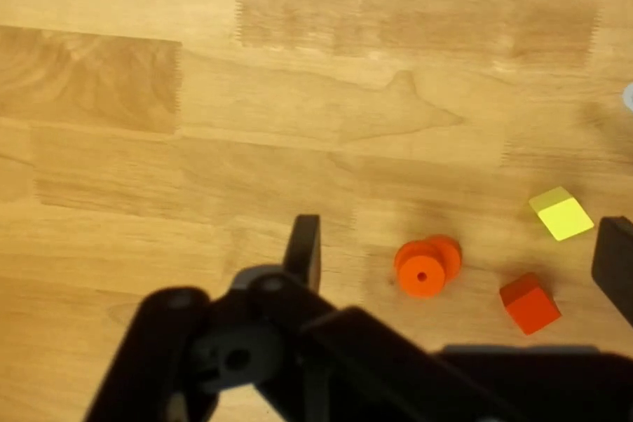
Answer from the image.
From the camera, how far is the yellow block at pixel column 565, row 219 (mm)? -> 380 millimeters
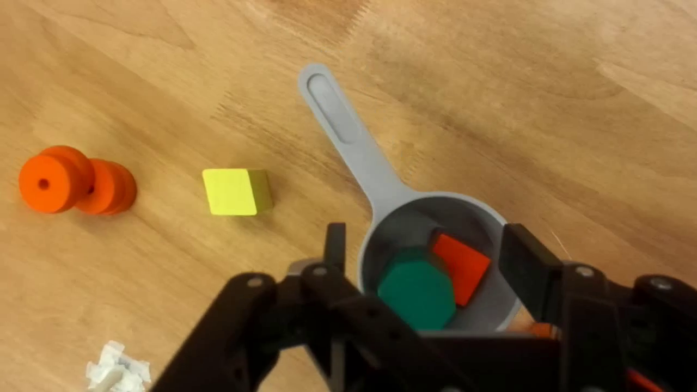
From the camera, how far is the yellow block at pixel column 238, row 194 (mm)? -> 239 millimeters
